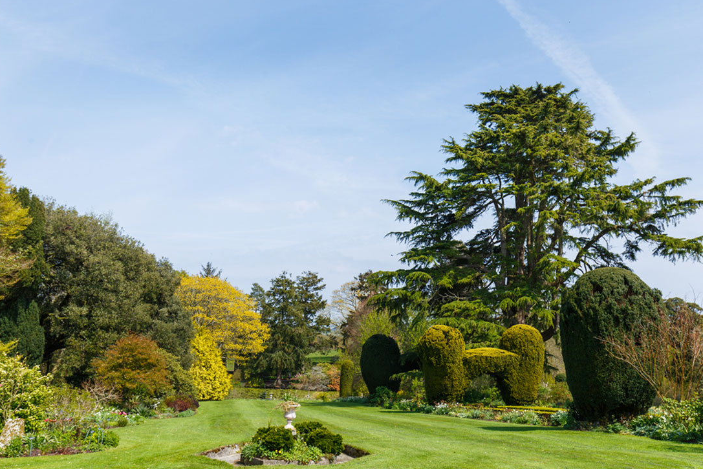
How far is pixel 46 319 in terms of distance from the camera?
91.5 feet

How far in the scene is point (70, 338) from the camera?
26115mm

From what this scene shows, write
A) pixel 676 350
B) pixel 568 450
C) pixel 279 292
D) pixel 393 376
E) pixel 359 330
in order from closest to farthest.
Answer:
pixel 568 450, pixel 676 350, pixel 393 376, pixel 359 330, pixel 279 292

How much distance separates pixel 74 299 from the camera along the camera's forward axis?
27.2m

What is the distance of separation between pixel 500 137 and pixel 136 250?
891 inches

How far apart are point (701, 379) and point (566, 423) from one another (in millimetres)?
3565

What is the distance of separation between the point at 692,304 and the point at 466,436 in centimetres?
964

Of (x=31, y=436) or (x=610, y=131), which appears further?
(x=610, y=131)

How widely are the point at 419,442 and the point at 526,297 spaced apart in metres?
12.9

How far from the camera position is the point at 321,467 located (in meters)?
8.60

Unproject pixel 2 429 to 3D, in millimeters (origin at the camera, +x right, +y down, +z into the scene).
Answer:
(-7775, 4341, 11037)

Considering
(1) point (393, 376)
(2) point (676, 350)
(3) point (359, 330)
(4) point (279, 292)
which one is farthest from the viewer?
(4) point (279, 292)

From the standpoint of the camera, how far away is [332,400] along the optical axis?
3319 centimetres

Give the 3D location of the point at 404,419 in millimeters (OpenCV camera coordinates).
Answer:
(1912, 6628, 17372)

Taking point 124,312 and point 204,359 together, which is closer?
point 124,312

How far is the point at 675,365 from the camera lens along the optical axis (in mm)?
12282

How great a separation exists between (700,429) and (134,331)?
27.6 meters

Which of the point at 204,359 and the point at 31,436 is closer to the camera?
the point at 31,436

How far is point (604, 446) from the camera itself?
9887mm

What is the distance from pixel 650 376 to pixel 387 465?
7566mm

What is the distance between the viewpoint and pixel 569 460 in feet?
27.8

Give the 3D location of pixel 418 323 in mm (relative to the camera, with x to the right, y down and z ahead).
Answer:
(3733, 4980, 27038)

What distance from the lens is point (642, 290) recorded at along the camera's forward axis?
12.7m
